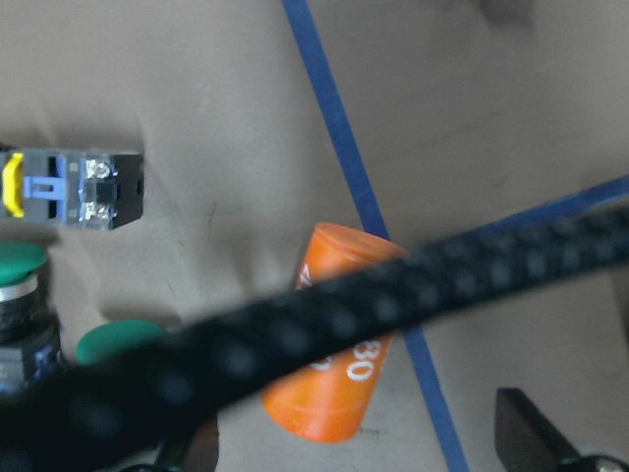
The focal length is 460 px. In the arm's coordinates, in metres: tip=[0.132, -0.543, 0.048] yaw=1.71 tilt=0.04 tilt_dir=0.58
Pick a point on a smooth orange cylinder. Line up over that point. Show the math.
Smooth orange cylinder: pixel (319, 402)
Going straight down, the gripper lands at: (347, 369)
Error right in the picture ≈ -0.011 m
Error up in the picture ≈ -0.016 m
Picture right, in the arm's axes = (cos(yaw), sin(yaw)) = (cos(1.71), sin(1.71)) = (-0.139, 0.990)
Picture up, in the arm's axes = (-sin(yaw), cos(yaw)) = (-0.990, -0.139)
Move = error right × picture right + error up × picture up = -0.011 × (-0.139, 0.990) + (-0.016) × (-0.990, -0.139) = (0.017, -0.009) m
Target = tip + move = (0.132, -0.543) + (0.017, -0.009) = (0.149, -0.552) m
Length of the move = √(0.017² + (-0.009)²) = 0.019 m
Already lined up (within 0.02 m)? 0.019 < 0.02, so yes
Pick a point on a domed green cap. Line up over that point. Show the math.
Domed green cap: pixel (21, 258)
Going straight down, the gripper lands at: (347, 369)
Error right in the picture ≈ -0.137 m
Error up in the picture ≈ 0.046 m
Picture right, in the arm's axes = (cos(yaw), sin(yaw)) = (cos(1.71), sin(1.71)) = (-0.139, 0.990)
Picture up, in the arm's axes = (-sin(yaw), cos(yaw)) = (-0.990, -0.139)
Move = error right × picture right + error up × picture up = -0.137 × (-0.139, 0.990) + 0.046 × (-0.990, -0.139) = (-0.026, -0.142) m
Target = tip + move = (0.132, -0.543) + (-0.026, -0.142) = (0.106, -0.685) m
Length of the move = √((-0.026)² + (-0.142)²) = 0.144 m
Already lined up (within 0.02 m)? 0.144 ≥ 0.02, so no
